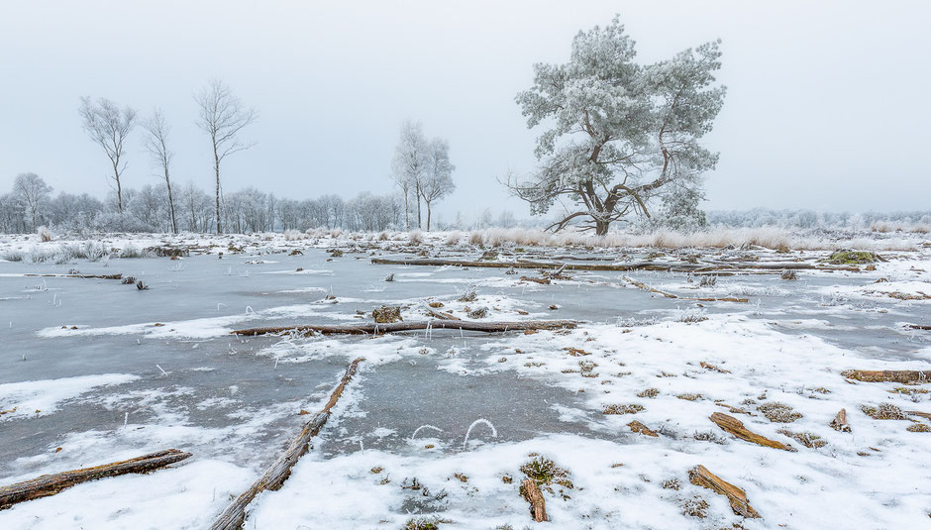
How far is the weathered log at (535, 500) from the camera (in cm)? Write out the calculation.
Edges: (525, 478), (545, 521)
Real size ≈ 14.6 cm
Size in the image = sqrt((545 - 525)^2 + (521 - 478)^2) = 47 px
Focal length ≈ 440 px
Depth = focal length * real size / size in the image = 440 * 14.6 / 47 = 136.7 cm
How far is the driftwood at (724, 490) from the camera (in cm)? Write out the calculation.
Edges: (691, 468), (759, 516)
Real size ≈ 26.7 cm
Size in the image = sqrt((759 - 691)^2 + (516 - 468)^2) = 83 px
Depth = focal length * real size / size in the image = 440 * 26.7 / 83 = 141.5 cm
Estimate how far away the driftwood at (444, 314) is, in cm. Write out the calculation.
Edges: (427, 309), (461, 319)
Real size ≈ 33.0 cm
Size in the image = sqrt((461 - 427)^2 + (319 - 309)^2) = 35 px
Depth = focal length * real size / size in the image = 440 * 33.0 / 35 = 414.9 cm
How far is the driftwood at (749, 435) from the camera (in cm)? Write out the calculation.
Edges: (714, 412), (791, 450)
Real size ≈ 36.1 cm
Size in the image = sqrt((791 - 714)^2 + (450 - 412)^2) = 86 px
Depth = focal length * real size / size in the image = 440 * 36.1 / 86 = 184.7 cm
